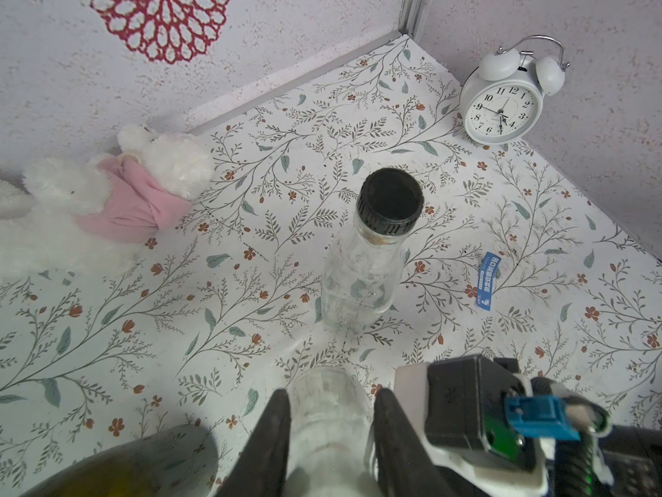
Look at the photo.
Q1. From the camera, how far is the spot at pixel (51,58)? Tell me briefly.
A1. Seen from the camera, the spot at pixel (51,58) lies at a depth of 13.5 in.

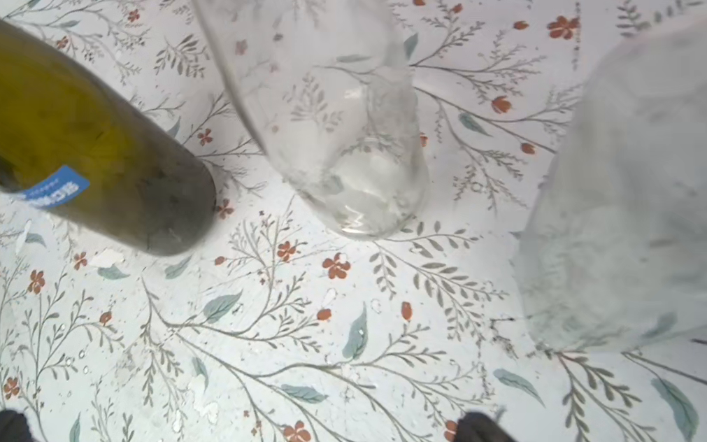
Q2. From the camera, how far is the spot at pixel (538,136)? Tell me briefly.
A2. Seen from the camera, the spot at pixel (538,136) lies at a depth of 12.4 in.

